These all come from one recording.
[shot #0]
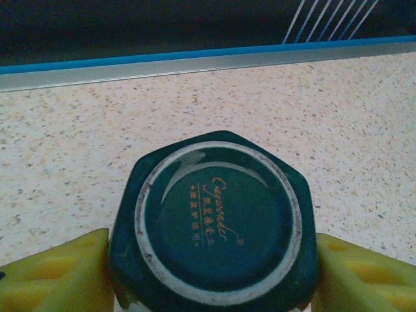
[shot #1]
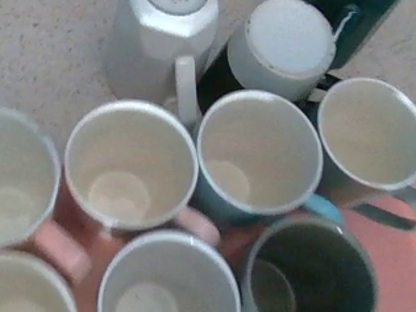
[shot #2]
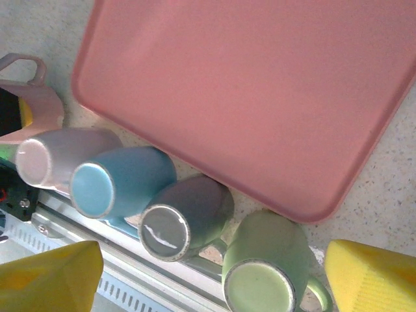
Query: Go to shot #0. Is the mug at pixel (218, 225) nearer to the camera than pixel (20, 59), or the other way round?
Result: mug at pixel (218, 225)
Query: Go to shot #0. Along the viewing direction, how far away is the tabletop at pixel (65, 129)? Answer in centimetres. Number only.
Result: 20.3
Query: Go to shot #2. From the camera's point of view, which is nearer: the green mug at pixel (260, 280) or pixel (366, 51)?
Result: green mug at pixel (260, 280)
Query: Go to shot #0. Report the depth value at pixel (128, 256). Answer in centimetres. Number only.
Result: 6.5
